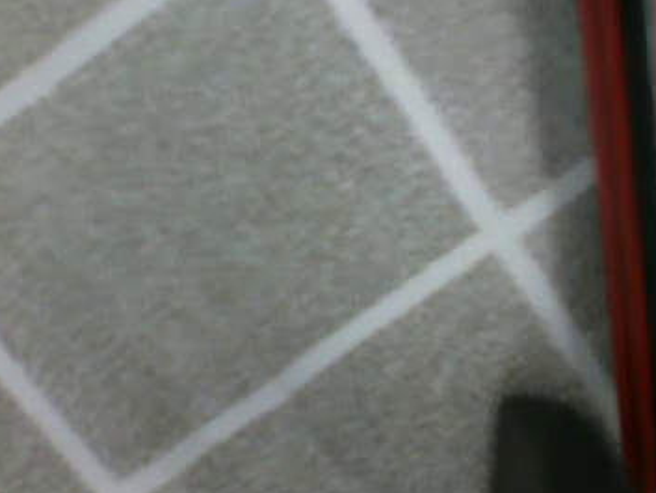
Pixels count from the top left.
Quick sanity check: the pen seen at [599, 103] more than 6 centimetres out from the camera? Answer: yes
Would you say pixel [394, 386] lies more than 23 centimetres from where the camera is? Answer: no
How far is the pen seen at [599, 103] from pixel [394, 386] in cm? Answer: 3.5 centimetres
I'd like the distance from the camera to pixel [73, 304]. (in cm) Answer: 11.2 centimetres
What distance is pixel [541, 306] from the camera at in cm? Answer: 12.1 centimetres
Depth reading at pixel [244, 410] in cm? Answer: 11.9 centimetres
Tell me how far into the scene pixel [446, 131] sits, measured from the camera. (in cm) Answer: 11.4 centimetres
